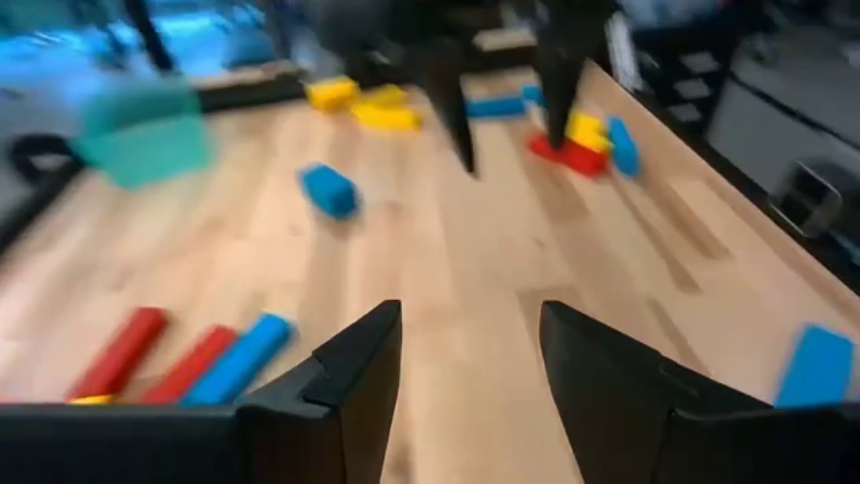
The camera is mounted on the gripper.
Suppose the picture is rotated 180 degrees. Which side of the gripper would the blue block located at [222, 383] then be on, left or right? right
If a curtain were drawn across the photo starting from the left edge, would the blue block located at [222, 383] be hidden before the centre is? yes
